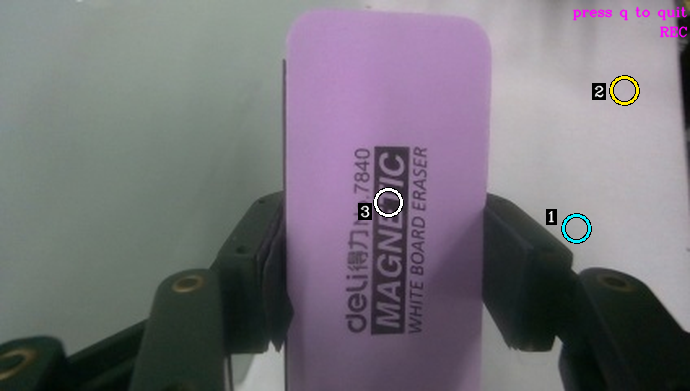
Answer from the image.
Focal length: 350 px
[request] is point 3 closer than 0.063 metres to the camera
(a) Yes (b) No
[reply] (b)
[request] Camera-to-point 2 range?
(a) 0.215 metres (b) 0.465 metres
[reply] (a)
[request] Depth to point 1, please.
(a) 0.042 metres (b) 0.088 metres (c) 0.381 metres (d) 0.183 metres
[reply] (d)
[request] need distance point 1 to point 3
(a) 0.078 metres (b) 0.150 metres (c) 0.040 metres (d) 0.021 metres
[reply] (b)
